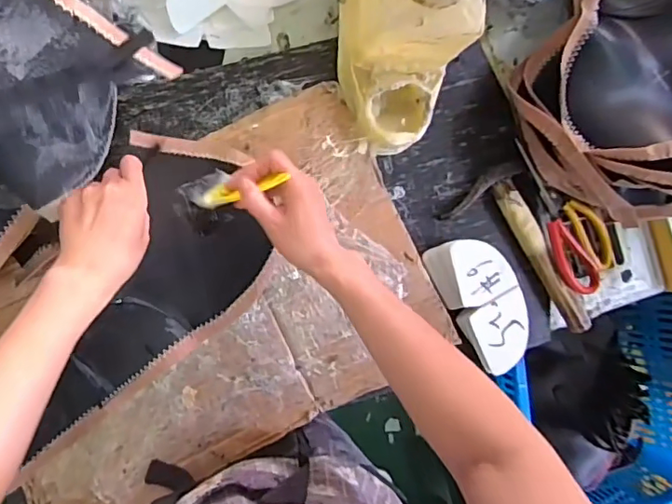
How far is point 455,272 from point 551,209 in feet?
0.463

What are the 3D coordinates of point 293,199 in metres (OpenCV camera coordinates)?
(-0.040, -0.047, 0.467)

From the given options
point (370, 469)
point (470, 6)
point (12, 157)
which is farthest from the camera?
point (370, 469)

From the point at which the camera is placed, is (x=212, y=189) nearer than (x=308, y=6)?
Yes

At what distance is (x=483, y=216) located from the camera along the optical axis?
25.42 inches

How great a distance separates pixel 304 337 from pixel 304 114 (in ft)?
0.784

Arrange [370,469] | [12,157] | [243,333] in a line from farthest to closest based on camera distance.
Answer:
[370,469] → [243,333] → [12,157]

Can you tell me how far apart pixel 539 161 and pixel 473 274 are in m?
0.143

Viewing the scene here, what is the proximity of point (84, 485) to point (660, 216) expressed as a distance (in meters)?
0.698

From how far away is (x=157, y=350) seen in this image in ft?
1.728

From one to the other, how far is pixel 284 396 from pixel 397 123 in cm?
31.2

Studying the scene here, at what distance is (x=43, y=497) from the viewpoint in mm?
507

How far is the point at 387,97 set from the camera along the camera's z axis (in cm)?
59.1

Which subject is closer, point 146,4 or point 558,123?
point 146,4

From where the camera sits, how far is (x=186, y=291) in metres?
0.535

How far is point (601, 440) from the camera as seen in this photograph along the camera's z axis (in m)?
1.087

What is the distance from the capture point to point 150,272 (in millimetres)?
519

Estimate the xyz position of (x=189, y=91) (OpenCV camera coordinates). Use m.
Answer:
(-0.159, -0.174, 0.549)

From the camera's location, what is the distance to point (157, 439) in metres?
0.536

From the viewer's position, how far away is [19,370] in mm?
332

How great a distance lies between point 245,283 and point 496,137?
13.05 inches

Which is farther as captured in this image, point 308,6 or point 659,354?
point 659,354

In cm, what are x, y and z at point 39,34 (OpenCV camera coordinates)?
(-22.1, -16.3, 35.7)
